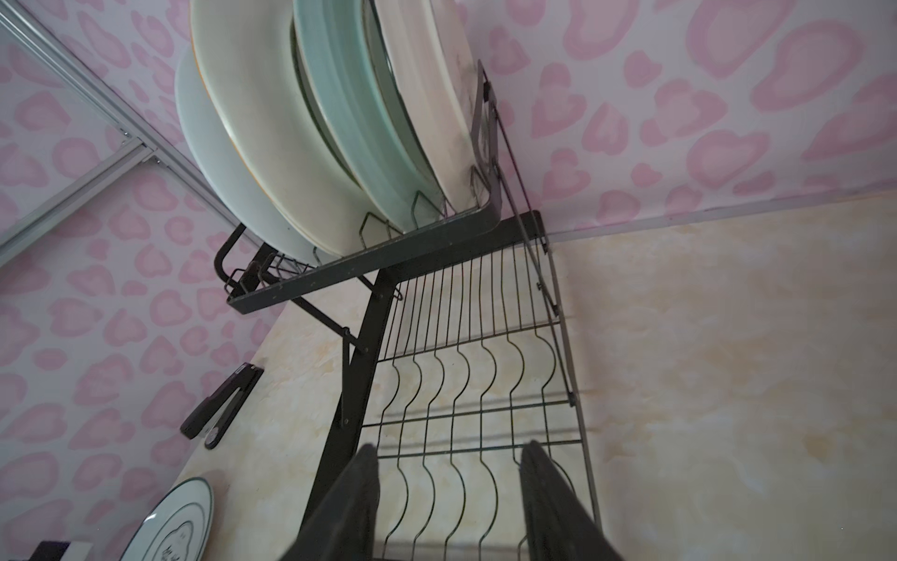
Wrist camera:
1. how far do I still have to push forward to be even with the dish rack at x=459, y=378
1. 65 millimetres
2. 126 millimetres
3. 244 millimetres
3
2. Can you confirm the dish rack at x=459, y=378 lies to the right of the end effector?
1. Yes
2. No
1
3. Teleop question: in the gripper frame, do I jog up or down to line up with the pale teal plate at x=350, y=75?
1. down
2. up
2
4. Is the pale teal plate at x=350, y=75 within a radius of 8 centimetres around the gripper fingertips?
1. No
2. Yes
1
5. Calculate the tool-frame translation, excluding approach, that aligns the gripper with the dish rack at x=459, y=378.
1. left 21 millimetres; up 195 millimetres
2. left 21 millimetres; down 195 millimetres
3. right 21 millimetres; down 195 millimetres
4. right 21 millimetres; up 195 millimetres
3
